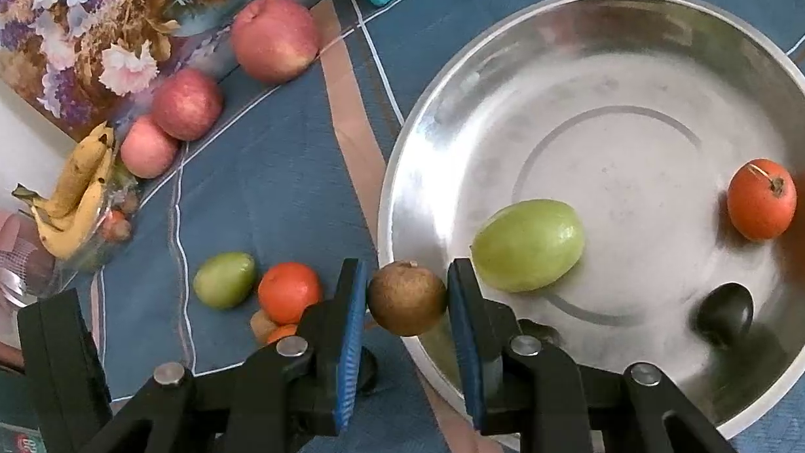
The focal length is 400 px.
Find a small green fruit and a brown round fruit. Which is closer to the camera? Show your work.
Small green fruit: pixel (224, 280), depth ≈ 24.8 cm
Brown round fruit: pixel (408, 298), depth ≈ 11.3 cm
Compare the depths: 11.3 < 24.8
Answer: brown round fruit
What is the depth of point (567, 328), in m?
0.165
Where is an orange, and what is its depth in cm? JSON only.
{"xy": [290, 292], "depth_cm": 21.7}
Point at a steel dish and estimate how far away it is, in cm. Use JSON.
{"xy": [613, 25], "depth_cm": 19.7}
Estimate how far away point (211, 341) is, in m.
0.265
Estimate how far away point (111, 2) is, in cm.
32.0
